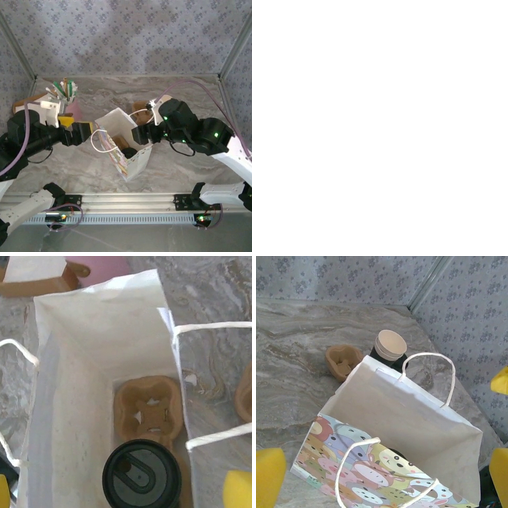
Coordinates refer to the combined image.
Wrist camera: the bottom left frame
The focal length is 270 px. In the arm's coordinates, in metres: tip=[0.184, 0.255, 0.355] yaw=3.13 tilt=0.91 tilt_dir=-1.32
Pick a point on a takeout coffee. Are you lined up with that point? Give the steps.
Takeout coffee: pixel (140, 481)
Where the gripper would land if it went straight down: (183, 498)
Error right in the picture ~ -0.041 m
Error up in the picture ~ 0.019 m
Picture right, in the arm's axes = (cos(yaw), sin(yaw)) = (cos(3.13), sin(3.13)) = (-1.000, 0.012)
Picture up, in the arm's axes = (-sin(yaw), cos(yaw)) = (-0.012, -1.000)
Move = error right * picture right + error up * picture up = -0.041 * (-1.000, 0.012) + 0.019 * (-0.012, -1.000) = (0.041, -0.019) m
New position = tip + move = (0.184, 0.255) + (0.041, -0.019) = (0.225, 0.236) m
Length of the move = sqrt(0.041**2 + (-0.019)**2) = 0.045 m
Lined up (within 0.02 m)? 0.045 >= 0.02, so no
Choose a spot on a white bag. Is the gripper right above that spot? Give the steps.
White bag: pixel (70, 425)
Where the gripper would land if it went straight down: (183, 498)
Error right in the picture ~ -0.102 m
Error up in the picture ~ 0.073 m
Picture right, in the arm's axes = (cos(yaw), sin(yaw)) = (cos(3.13), sin(3.13)) = (-1.000, 0.012)
Picture up, in the arm's axes = (-sin(yaw), cos(yaw)) = (-0.012, -1.000)
Move = error right * picture right + error up * picture up = -0.102 * (-1.000, 0.012) + 0.073 * (-0.012, -1.000) = (0.101, -0.074) m
New position = tip + move = (0.184, 0.255) + (0.101, -0.074) = (0.285, 0.181) m
Length of the move = sqrt(0.101**2 + (-0.074)**2) = 0.125 m
Lined up (within 0.02 m)? 0.125 >= 0.02, so no
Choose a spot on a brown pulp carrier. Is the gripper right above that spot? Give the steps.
Brown pulp carrier: pixel (148, 407)
Where the gripper would land if it went straight down: (183, 498)
Error right in the picture ~ -0.051 m
Error up in the picture ~ 0.143 m
Picture right, in the arm's axes = (cos(yaw), sin(yaw)) = (cos(3.13), sin(3.13)) = (-1.000, 0.012)
Picture up, in the arm's axes = (-sin(yaw), cos(yaw)) = (-0.012, -1.000)
Move = error right * picture right + error up * picture up = -0.051 * (-1.000, 0.012) + 0.143 * (-0.012, -1.000) = (0.049, -0.144) m
New position = tip + move = (0.184, 0.255) + (0.049, -0.144) = (0.233, 0.111) m
Length of the move = sqrt(0.049**2 + (-0.144)**2) = 0.152 m
Lined up (within 0.02 m)? 0.152 >= 0.02, so no
